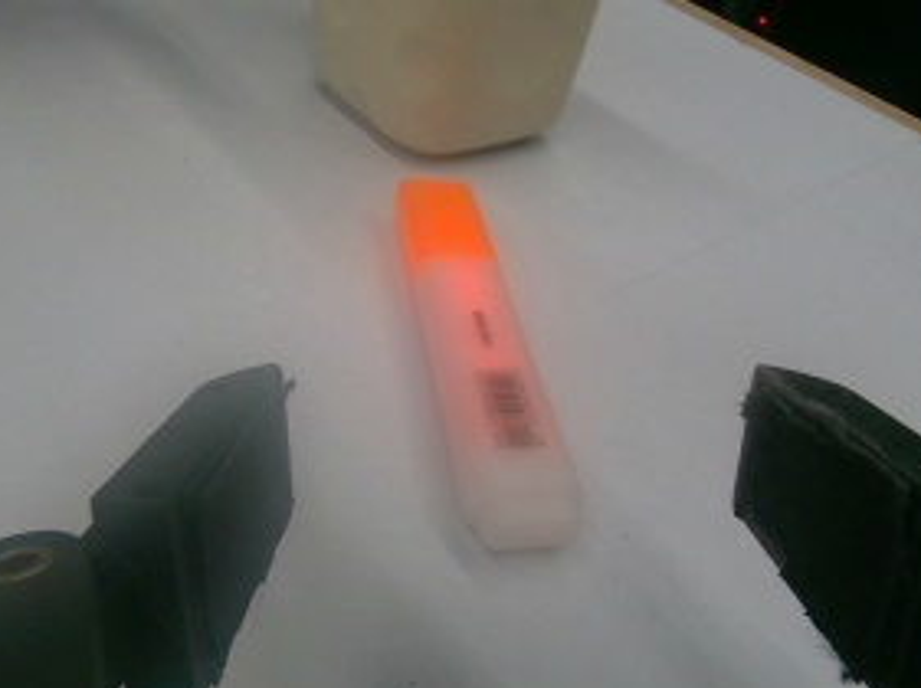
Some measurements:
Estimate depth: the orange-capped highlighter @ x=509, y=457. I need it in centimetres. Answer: About 14.6 cm.
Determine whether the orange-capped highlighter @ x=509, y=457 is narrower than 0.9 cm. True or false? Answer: False.
